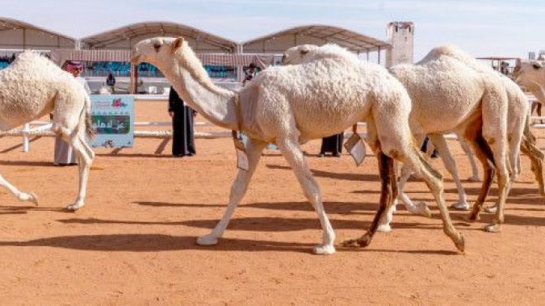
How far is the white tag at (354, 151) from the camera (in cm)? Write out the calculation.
Endpoints: (349, 136), (364, 159)
True size ≈ 27.6 cm
Apparent size = sqrt((364 - 349)^2 + (159 - 136)^2) = 27 px
Focal length ≈ 590 px
Depth = focal length * true size / apparent size = 590 * 27.6 / 27 = 603.1 cm
